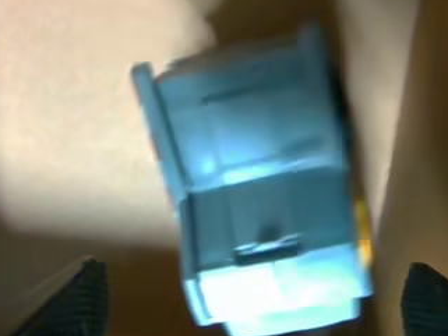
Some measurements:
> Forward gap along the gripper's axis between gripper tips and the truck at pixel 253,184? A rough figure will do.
Approximately 0.03 metres.
